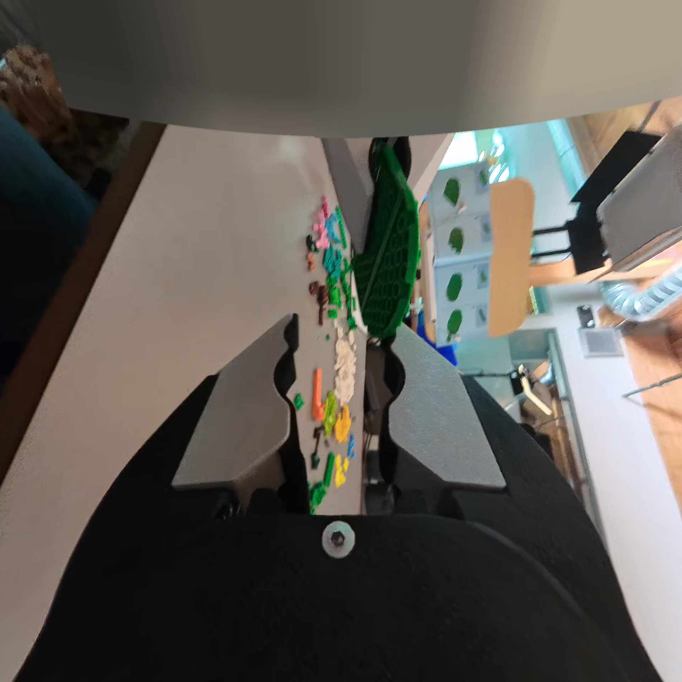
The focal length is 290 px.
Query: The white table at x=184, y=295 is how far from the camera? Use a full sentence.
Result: The z-distance from the camera to the white table at x=184, y=295 is 20.1 cm.
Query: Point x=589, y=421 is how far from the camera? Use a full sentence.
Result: The z-distance from the camera to point x=589, y=421 is 331.6 cm.
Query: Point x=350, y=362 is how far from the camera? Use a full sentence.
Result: The z-distance from the camera to point x=350, y=362 is 56.2 cm.
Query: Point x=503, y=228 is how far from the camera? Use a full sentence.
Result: The z-distance from the camera to point x=503, y=228 is 59.5 cm.
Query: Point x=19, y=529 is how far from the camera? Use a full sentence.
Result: The z-distance from the camera to point x=19, y=529 is 11.7 cm.
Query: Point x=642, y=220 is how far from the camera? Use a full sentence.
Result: The z-distance from the camera to point x=642, y=220 is 64.9 cm.
